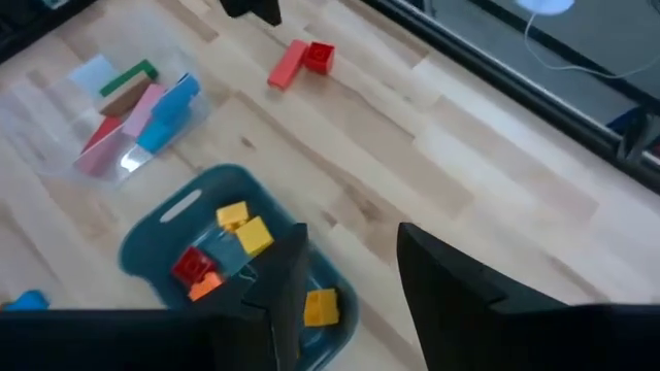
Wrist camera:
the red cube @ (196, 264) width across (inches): 1.3
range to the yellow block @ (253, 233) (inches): 13.8
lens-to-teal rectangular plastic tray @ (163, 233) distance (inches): 13.2
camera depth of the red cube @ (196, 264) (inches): 13.9
